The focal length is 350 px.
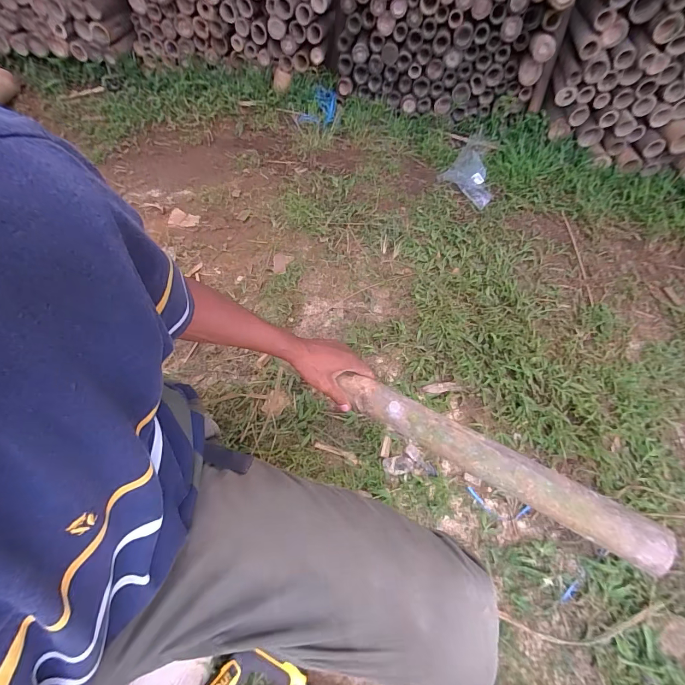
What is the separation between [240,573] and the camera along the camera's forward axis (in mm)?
340

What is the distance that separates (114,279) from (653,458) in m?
0.989

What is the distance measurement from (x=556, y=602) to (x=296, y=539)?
0.559 meters

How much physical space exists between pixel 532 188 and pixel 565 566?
1143mm

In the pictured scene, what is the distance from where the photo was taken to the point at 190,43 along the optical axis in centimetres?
144.3

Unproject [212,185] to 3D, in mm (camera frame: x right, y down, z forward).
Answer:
(-431, -522, 1178)

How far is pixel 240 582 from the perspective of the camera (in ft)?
1.110

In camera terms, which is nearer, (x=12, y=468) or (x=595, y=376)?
(x=12, y=468)

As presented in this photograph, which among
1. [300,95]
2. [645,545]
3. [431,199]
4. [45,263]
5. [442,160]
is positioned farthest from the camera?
[300,95]

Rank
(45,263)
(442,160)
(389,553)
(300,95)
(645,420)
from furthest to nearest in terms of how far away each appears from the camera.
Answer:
(300,95)
(442,160)
(645,420)
(389,553)
(45,263)

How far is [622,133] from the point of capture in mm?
1327

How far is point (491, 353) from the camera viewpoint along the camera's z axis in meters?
0.864

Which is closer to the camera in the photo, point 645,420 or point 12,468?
point 12,468

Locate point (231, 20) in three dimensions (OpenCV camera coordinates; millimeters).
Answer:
(-426, -1234, 1358)

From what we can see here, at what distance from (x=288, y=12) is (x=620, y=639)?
1978 mm

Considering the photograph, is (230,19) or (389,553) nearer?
(389,553)

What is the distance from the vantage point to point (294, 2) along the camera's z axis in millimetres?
1286

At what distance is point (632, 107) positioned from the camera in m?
1.260

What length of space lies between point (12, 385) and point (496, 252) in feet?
3.669

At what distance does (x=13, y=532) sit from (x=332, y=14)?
174.4cm

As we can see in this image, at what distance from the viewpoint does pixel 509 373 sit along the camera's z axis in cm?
83.8

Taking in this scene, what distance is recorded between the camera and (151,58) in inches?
59.83

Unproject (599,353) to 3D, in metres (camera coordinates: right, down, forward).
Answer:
(0.630, 0.027, 0.869)
